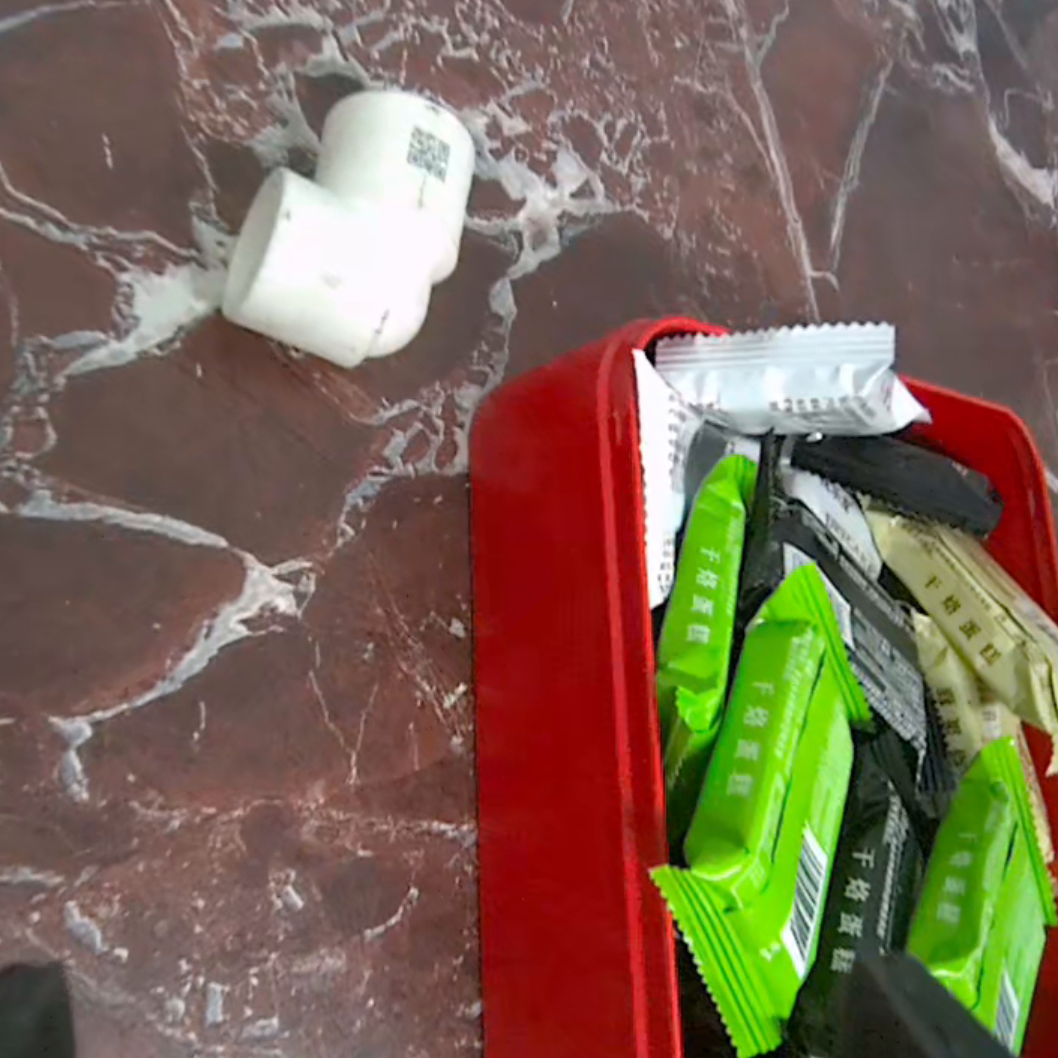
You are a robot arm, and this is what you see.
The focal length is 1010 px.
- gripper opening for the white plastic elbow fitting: 0.05 metres.
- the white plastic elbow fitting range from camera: 0.22 metres.
